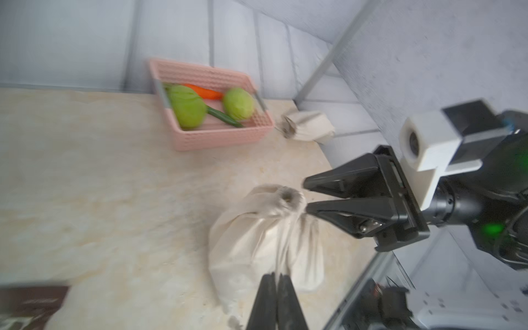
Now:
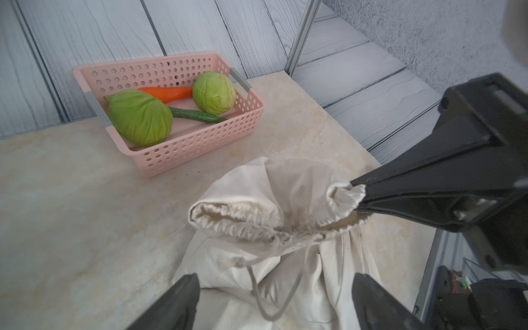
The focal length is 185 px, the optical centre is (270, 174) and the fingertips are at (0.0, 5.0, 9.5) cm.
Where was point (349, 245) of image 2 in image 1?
[309, 235]
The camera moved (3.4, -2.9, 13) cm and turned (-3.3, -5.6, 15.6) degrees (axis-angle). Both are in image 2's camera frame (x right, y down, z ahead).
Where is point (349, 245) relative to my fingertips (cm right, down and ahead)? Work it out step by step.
Same point in image 1: (309, 235)
Lens distortion: small
Corrected for the turn = (309, 235) rotated by (3.3, 5.6, -15.6) degrees = (341, 210)
Shift in y = 210 - 245 = -35 px
Pixels from centre = 210 - 174 = 36 px
Depth = (focal length · move down - pixels from centre · move ahead) / shift = (185 · (-2.9) - 36 · 13) / (-35) = (-536.5 - 468) / (-35) = -1004.5 / (-35) = 28.7 cm
Right of the camera ≈ 12.3 cm
Down from the camera ≈ 10.2 cm
Offset = (right, down, depth) - fingertips = (12.3, 10.2, 28.7) - (0.0, 5.0, 9.5) = (12.3, 5.2, 19.2) cm
Would closing now pinch that exact spot? no
